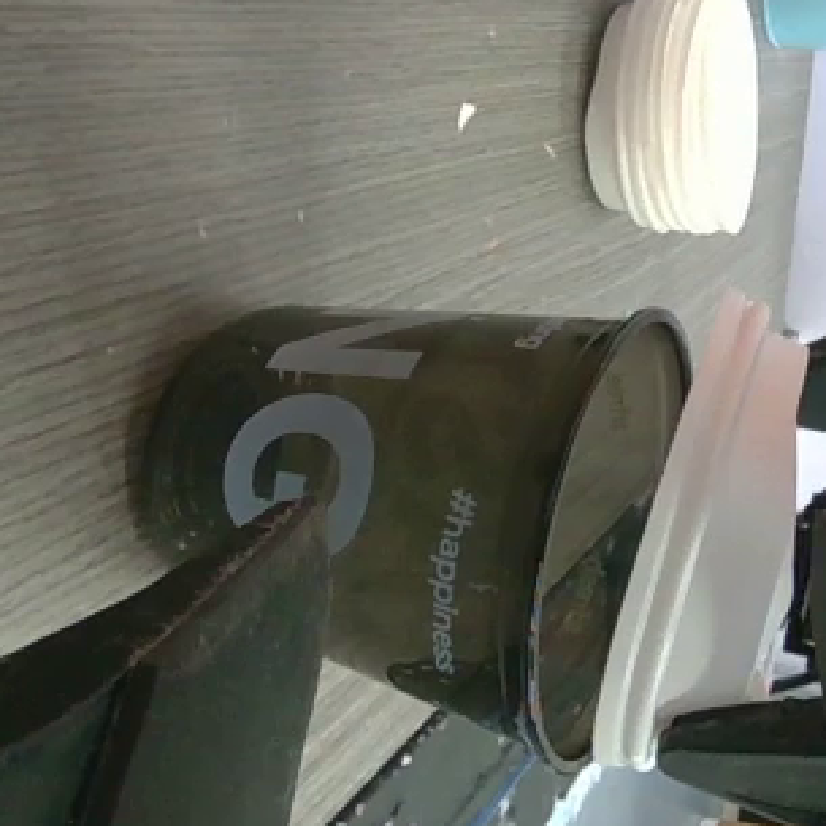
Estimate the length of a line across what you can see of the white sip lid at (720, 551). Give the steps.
Real size: about 6.7 cm
Endpoints: (677, 713), (779, 334)
Size in pixels = sqrt((779 - 677)^2 + (713 - 334)^2) = 392 px
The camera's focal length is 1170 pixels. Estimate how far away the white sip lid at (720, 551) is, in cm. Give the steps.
Distance from the camera = focal length * real size / size in pixels = 1170 * 6.7 / 392 = 20.0 cm
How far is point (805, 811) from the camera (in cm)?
19.4
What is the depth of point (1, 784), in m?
0.065
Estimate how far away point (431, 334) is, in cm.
21.6
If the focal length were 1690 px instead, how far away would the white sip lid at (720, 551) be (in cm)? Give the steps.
Distance from the camera = focal length * real size / size in pixels = 1690 * 6.7 / 392 = 28.9 cm
